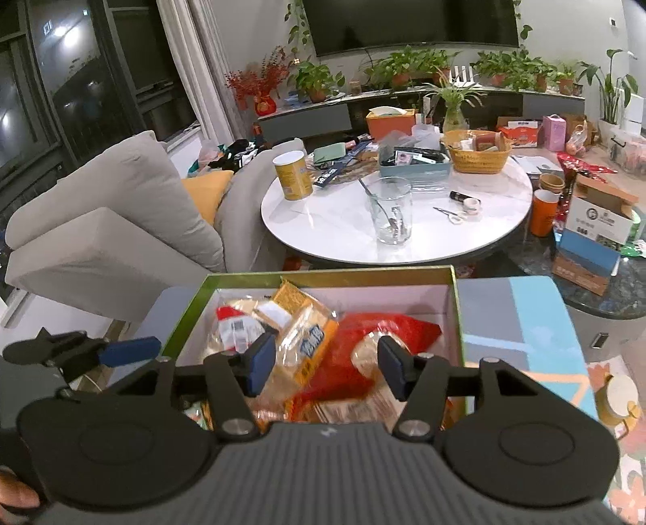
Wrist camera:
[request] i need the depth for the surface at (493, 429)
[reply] 5.0 centimeters
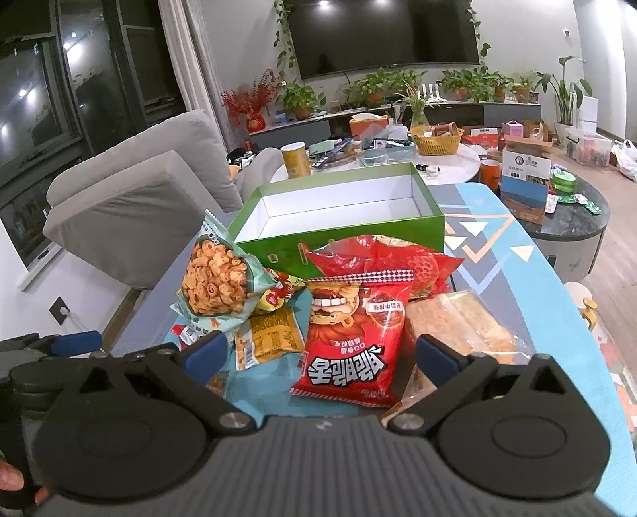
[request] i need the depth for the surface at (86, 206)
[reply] 54.3 centimeters
